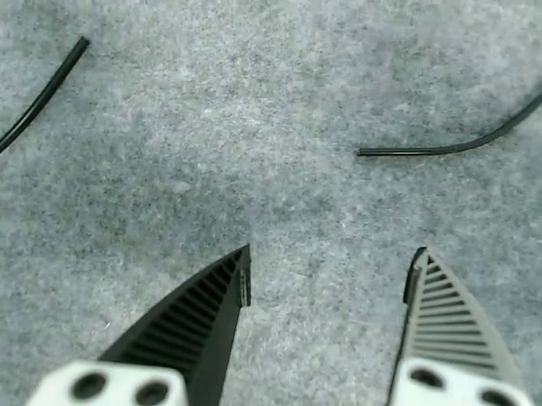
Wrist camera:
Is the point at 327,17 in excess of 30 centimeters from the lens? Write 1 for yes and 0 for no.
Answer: 0
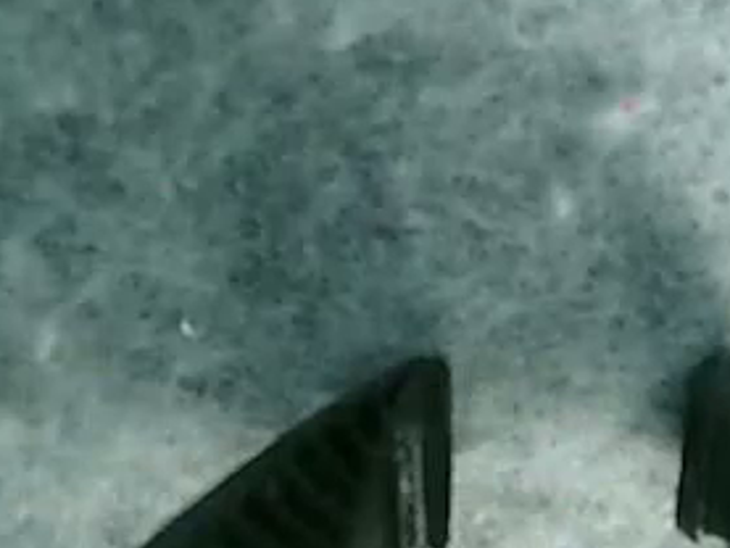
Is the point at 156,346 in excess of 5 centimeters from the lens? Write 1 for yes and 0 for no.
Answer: 1
